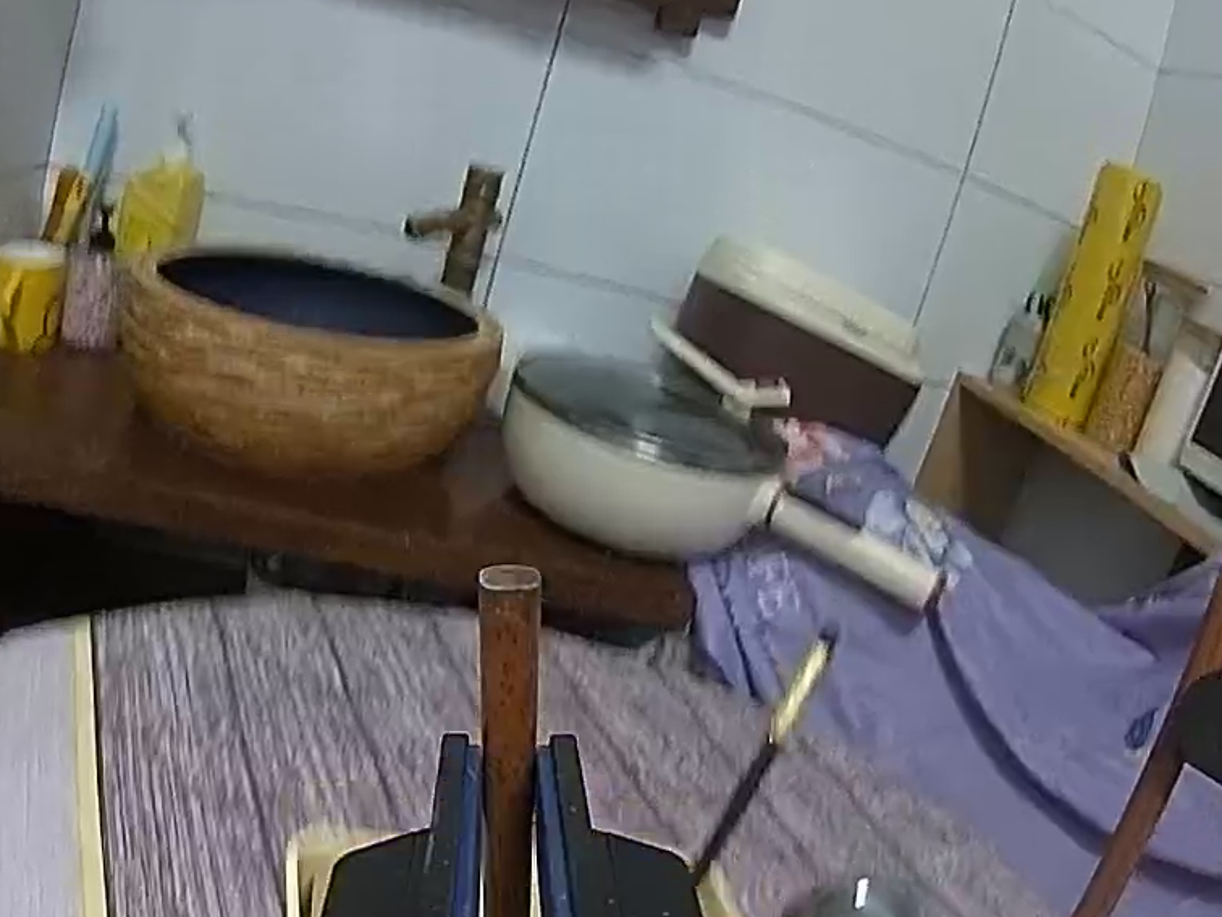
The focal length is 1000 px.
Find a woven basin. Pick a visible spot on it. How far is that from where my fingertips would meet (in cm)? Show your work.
Where the fingertips would meet: at (498, 767), depth ~ 13.1 cm
Woven basin: at (309, 354), depth ~ 81.1 cm
Forward = object depth - fingertip depth = 81.1 - 13.1 = 68.0 cm
Right of the fingertips ~ -15.8 cm
Down from the fingertips ~ -16.2 cm
Total distance = sqrt(forward**2 + right**2 + down**2) = sqrt(68.0**2 + (-15.8)**2 + (-16.2)**2) = 71.7 cm
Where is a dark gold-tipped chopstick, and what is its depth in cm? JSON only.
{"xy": [765, 757], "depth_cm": 31.9}
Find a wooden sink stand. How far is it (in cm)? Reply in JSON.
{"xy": [180, 468], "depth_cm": 85.5}
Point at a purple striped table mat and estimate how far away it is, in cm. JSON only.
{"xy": [244, 743], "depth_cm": 53.9}
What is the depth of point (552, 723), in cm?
64.4
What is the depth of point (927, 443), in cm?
139.6
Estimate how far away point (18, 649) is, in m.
0.547
